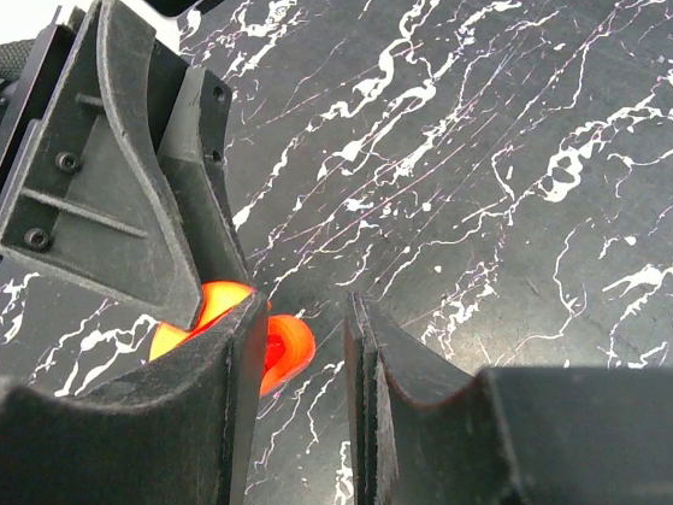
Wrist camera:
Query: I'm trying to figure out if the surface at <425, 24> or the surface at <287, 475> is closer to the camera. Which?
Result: the surface at <287, 475>
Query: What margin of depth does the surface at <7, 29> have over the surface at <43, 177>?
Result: 376 mm
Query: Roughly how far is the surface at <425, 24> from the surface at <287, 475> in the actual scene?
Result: 375 mm
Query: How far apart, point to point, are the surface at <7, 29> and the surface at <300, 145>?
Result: 417 mm
